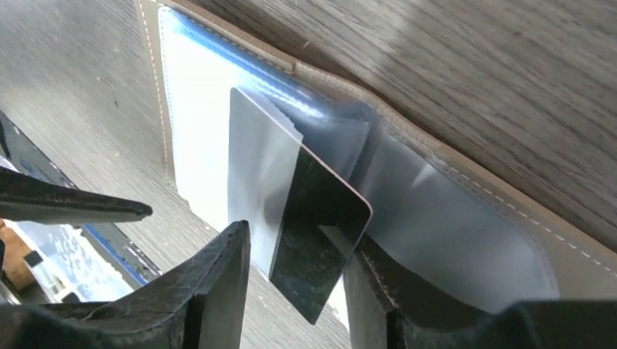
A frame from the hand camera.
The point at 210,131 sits 0.16 m from the camera.
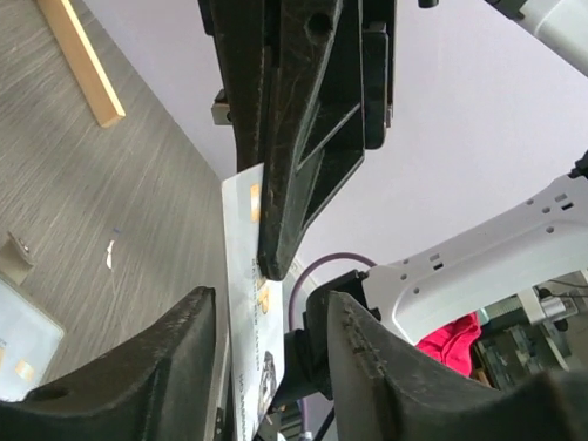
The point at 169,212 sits 0.51 m from the camera.
